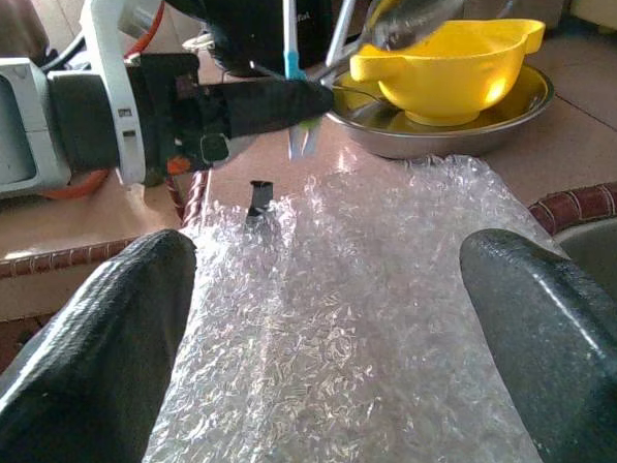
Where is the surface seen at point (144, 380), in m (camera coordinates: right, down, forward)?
(-0.027, 0.025, 0.069)

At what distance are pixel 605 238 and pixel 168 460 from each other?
0.806ft

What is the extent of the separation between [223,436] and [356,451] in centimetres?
4.0

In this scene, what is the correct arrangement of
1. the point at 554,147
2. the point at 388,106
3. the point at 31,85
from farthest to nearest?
the point at 388,106
the point at 554,147
the point at 31,85

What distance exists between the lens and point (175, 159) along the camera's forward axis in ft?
0.640

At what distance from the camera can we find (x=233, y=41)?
1.524 ft

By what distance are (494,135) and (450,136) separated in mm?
32

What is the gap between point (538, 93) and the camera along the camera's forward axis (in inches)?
11.22

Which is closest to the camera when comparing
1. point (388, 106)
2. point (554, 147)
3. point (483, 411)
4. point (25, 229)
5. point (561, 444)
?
point (561, 444)

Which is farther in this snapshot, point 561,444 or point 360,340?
point 360,340

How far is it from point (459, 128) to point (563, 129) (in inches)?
2.96

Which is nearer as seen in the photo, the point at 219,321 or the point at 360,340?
the point at 360,340

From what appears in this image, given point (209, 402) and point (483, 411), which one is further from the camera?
point (209, 402)

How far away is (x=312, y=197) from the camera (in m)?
0.211

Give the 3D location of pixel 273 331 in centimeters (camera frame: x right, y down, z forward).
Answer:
(-1.3, 3.6, 14.9)

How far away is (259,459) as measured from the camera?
0.114m

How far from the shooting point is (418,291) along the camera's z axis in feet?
0.490

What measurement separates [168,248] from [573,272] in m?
0.076

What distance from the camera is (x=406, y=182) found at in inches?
8.06

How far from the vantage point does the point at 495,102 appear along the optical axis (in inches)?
11.28

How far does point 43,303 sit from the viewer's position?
48.5 cm

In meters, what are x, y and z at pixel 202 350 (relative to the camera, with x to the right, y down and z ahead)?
(-0.039, 0.044, 0.153)

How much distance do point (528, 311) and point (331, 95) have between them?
0.200 meters
